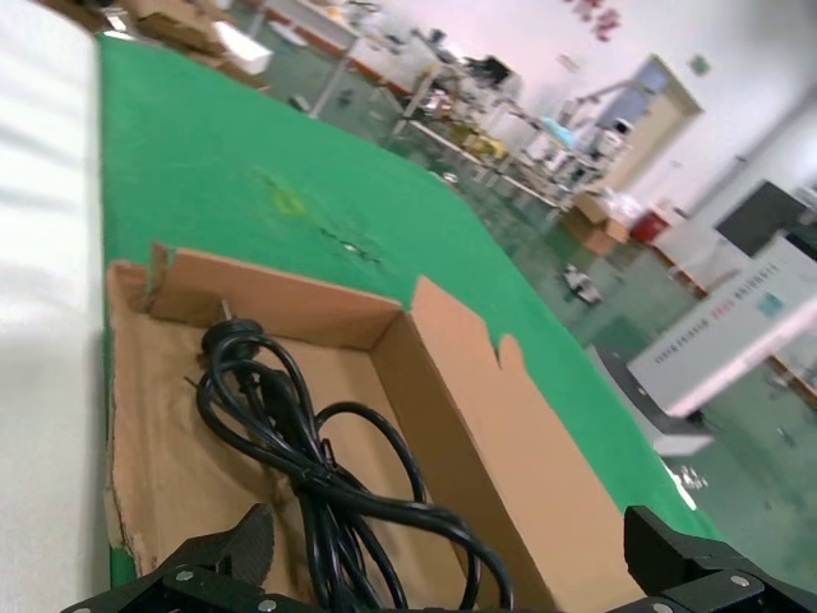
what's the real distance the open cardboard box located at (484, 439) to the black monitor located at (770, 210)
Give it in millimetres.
6626
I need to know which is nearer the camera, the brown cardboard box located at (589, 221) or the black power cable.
black power cable
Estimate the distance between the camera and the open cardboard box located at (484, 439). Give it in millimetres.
349
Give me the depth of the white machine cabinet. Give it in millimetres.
2000
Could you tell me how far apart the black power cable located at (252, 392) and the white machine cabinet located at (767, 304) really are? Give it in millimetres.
2297
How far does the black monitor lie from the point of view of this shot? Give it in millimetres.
5524
